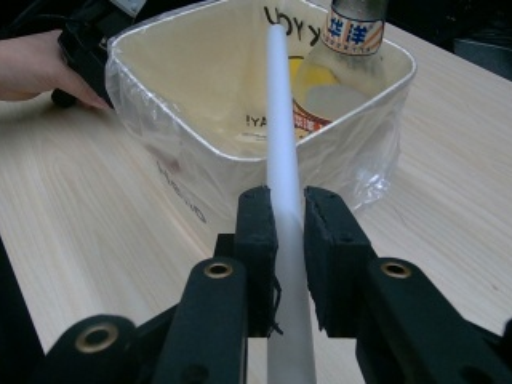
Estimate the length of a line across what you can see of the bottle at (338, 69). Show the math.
Physical size ≈ 5.4 cm
Edge pixels: (298, 69), (383, 69)
Apparent size = 383 − 298 = 85 px
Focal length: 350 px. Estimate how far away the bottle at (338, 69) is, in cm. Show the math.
Distance from the camera = focal length × physical size / apparent size = 350 × 5.4 / 85 = 22.2 cm
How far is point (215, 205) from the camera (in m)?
0.210
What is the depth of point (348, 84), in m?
0.213
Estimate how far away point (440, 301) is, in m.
0.061
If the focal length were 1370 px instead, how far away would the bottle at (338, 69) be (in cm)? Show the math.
Distance from the camera = focal length × physical size / apparent size = 1370 × 5.4 / 85 = 87.0 cm
